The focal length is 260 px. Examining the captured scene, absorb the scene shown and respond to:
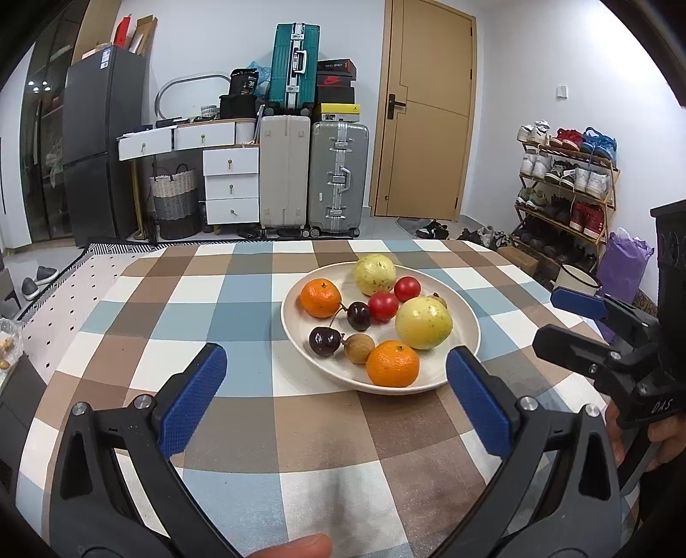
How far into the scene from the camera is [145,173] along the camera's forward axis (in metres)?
1.555

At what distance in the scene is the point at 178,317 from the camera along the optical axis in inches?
11.12

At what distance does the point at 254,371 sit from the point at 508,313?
1.193 feet

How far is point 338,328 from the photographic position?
29.3 cm

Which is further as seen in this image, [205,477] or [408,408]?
[408,408]

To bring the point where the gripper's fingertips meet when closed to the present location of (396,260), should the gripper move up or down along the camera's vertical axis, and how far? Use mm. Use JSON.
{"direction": "up", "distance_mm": 51}

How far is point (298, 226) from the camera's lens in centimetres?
178.8

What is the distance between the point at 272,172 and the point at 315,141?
342 millimetres

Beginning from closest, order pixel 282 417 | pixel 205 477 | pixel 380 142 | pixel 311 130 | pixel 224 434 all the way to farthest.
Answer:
pixel 205 477, pixel 224 434, pixel 282 417, pixel 311 130, pixel 380 142

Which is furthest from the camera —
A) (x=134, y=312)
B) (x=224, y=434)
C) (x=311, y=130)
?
(x=311, y=130)

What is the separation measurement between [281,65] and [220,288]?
1.740 meters

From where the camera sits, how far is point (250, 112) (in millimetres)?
1454

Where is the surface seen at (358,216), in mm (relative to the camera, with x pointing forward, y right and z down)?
(1772, 154, -358)

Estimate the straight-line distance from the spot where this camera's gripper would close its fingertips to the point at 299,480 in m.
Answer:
0.118

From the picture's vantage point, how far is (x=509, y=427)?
0.176 ft

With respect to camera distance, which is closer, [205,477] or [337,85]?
[205,477]

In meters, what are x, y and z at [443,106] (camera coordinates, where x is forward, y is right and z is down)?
(2.004, 1.020, -1.547)

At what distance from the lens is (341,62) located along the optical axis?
1.478 m

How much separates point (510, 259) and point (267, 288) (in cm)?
161.7

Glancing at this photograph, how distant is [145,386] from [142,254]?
1729mm

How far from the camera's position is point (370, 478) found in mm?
146

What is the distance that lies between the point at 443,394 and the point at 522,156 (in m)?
2.302

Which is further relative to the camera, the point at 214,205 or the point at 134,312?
the point at 214,205

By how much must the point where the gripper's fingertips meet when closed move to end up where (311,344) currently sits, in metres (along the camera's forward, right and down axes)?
(0.117, -0.023, 0.038)

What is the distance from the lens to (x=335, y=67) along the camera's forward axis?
1491mm

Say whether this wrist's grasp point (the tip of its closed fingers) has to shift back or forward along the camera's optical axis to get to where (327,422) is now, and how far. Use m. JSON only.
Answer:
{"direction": "forward", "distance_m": 0.060}

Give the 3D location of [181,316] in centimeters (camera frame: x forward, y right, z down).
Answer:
(28.5, -19.1, 5.8)
